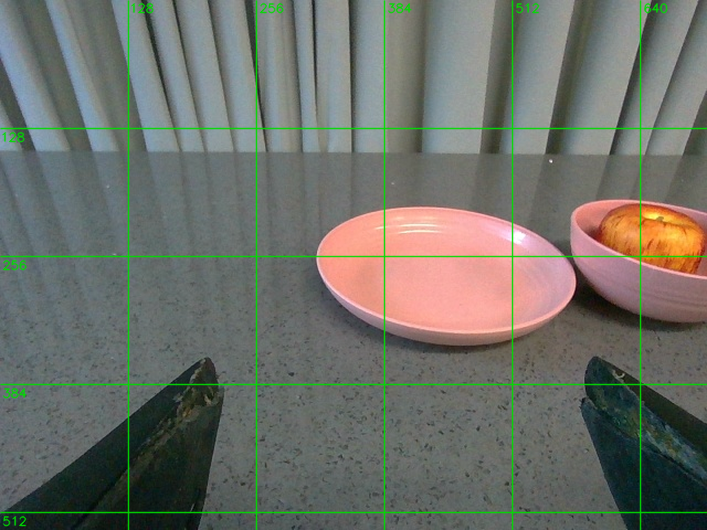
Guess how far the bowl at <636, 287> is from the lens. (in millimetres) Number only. 283
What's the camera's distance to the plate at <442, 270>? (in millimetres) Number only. 368
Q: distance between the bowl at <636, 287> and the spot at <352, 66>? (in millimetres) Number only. 526
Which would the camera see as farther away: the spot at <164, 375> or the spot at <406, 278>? spot at <406, 278>
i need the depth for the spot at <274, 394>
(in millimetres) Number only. 251
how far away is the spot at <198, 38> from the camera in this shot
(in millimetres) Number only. 621
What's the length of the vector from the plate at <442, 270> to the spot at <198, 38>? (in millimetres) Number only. 510
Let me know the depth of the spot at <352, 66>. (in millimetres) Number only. 658
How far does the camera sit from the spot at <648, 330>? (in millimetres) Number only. 307
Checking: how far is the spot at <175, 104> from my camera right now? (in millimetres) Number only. 674
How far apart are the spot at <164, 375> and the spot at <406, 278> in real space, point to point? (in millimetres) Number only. 190
